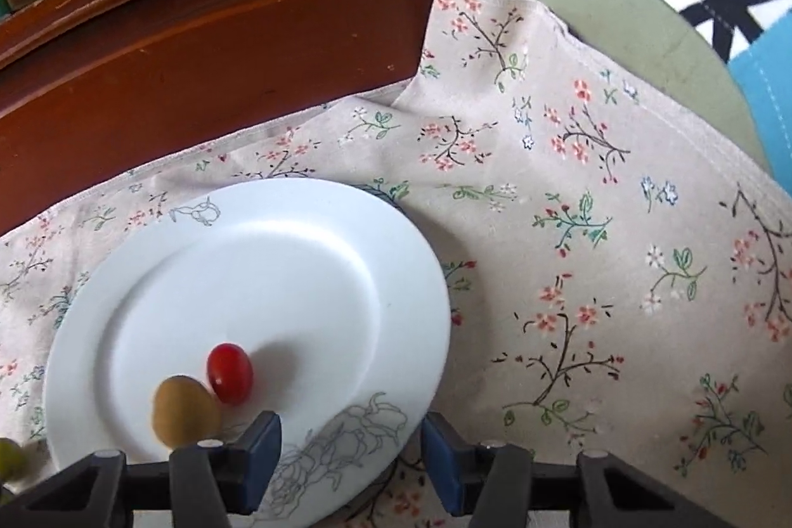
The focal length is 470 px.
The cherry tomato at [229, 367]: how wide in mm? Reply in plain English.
The physical width of the cherry tomato at [229, 367] comes out to 19 millimeters.

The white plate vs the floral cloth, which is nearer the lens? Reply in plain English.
Comparing the white plate with the floral cloth, the nearer to the camera is the floral cloth.

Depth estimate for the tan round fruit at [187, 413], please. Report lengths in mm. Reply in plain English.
From the look of it, the tan round fruit at [187, 413] is 172 millimeters from the camera.

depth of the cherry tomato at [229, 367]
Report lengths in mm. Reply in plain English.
Along the camera's viewing axis, the cherry tomato at [229, 367] is 186 millimeters out.

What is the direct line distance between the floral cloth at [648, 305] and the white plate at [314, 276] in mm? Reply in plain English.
Measured point to point, the floral cloth at [648, 305] and the white plate at [314, 276] are 160 millimeters apart.

